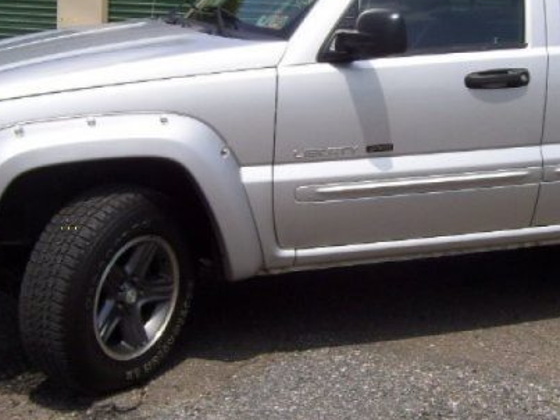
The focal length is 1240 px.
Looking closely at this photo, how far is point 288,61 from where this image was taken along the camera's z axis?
4874mm

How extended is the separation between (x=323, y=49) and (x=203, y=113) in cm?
56

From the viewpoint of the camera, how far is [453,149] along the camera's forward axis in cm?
512

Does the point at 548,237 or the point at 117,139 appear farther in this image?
the point at 548,237

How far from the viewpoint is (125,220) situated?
15.4ft

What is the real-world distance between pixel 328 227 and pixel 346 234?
0.09 meters

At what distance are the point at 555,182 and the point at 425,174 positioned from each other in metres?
0.63

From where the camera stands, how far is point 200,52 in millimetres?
4854

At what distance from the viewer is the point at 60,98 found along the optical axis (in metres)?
4.60

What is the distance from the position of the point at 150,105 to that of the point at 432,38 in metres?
1.24

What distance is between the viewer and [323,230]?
5.02m

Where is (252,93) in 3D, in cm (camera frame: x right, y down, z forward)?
(-11, -45, 482)

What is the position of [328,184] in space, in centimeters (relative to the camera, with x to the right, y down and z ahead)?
(19, -10, 495)

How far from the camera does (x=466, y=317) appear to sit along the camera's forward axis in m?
5.76

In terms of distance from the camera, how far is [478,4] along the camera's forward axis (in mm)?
5207

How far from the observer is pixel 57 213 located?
4757 mm

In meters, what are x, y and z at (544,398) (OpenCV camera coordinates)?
(1.01, 0.72, 4.75)

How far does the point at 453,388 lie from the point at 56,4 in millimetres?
10487

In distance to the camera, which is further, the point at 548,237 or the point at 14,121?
the point at 548,237

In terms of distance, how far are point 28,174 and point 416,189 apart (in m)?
1.55

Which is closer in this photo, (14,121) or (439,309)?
(14,121)
